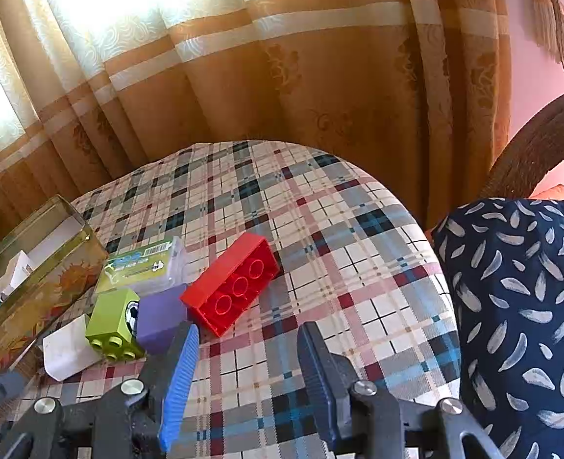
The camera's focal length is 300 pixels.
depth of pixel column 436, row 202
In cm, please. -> Roughly 43.8cm.
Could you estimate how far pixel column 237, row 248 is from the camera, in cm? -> Depth: 18.8cm.
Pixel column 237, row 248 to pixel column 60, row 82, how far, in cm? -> approx 62.9cm
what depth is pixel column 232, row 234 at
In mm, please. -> I'd say 250mm.
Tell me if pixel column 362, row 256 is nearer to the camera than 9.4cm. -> no
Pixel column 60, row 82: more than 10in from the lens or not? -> yes
